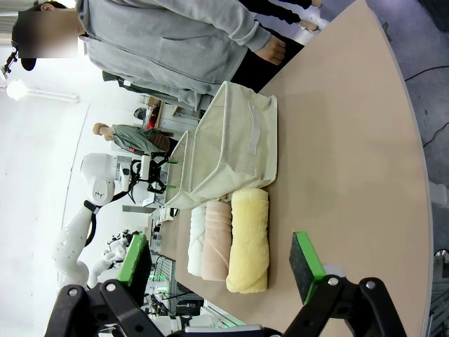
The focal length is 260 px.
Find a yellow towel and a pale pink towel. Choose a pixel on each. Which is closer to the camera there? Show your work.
Yellow towel: at (250, 252), depth ≈ 47.8 cm
Pale pink towel: at (217, 235), depth ≈ 64.8 cm
Depths: 47.8 < 64.8
Closer: yellow towel
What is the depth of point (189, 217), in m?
1.127
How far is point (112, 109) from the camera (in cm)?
530.9
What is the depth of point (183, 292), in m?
2.132
